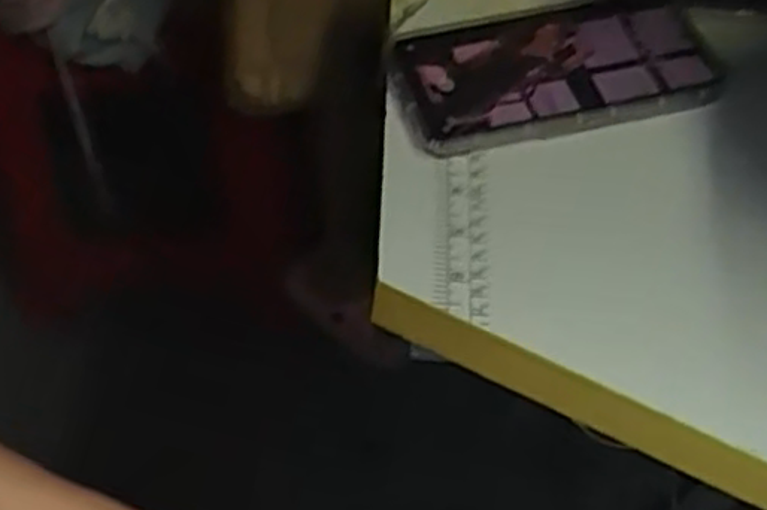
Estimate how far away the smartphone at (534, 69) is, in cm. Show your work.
Edge pixels: (397, 101), (704, 42)
True size across the view ≈ 16.7 cm
Size in the image = sqrt((704 - 397)^2 + (101 - 42)^2) = 313 px
Focal length ≈ 950 px
Distance from the camera = focal length * true size / size in the image = 950 * 16.7 / 313 = 50.7 cm
